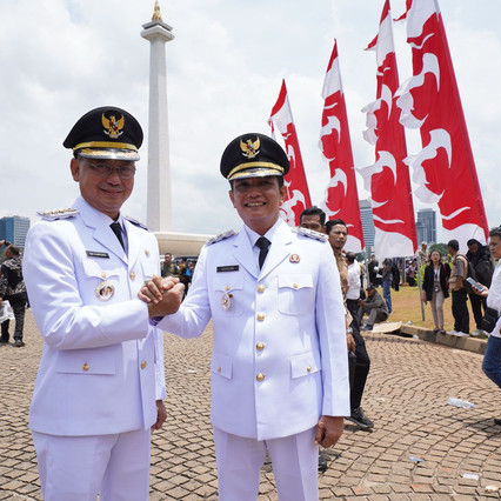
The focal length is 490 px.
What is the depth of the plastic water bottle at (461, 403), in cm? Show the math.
Edges: (447, 400), (474, 406)
True size: about 31.0 cm
Size in the image = sqrt((474 - 447)^2 + (406 - 400)^2) = 28 px
Depth = focal length * true size / size in the image = 490 * 31.0 / 28 = 542.5 cm
